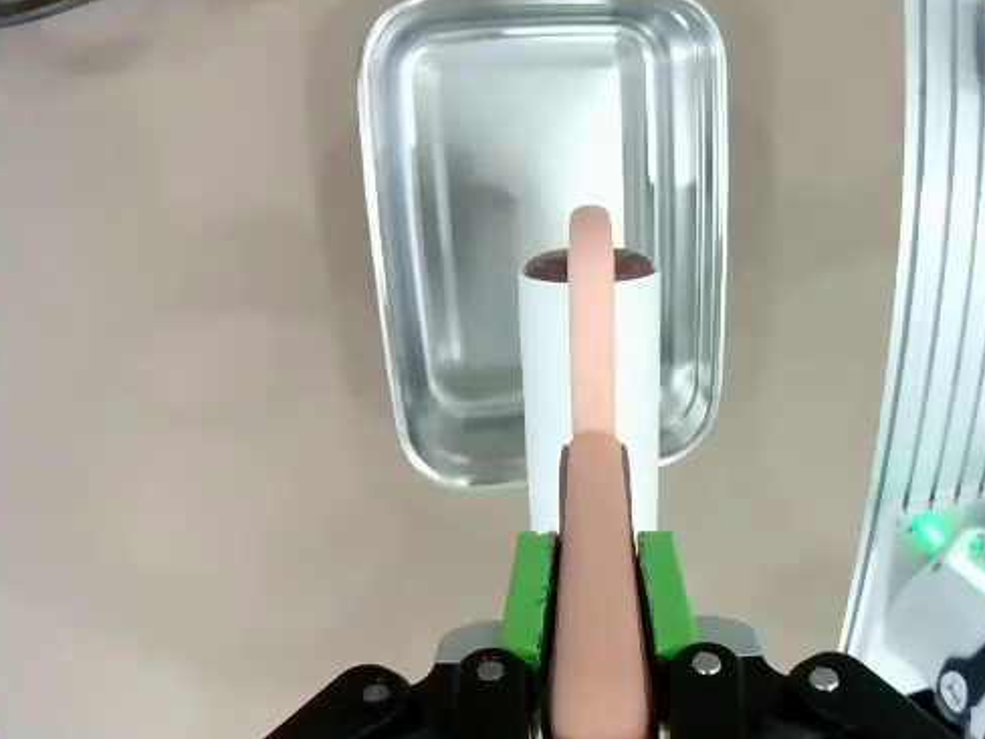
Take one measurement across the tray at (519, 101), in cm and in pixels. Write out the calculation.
True size ≈ 12.7 cm
Edges: (372, 243), (726, 219)
Apparent size = √((726 − 372)² + (243 − 219)²) = 355 px
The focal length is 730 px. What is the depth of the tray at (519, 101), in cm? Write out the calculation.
Distance = focal length × true size / apparent size = 730 × 12.7 / 355 = 26.1 cm
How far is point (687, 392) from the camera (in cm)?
30.7
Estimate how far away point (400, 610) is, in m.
0.366
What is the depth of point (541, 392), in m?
0.212
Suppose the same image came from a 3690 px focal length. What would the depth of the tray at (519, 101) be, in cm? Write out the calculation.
Distance = focal length × true size / apparent size = 3690 × 12.7 / 355 = 132.0 cm
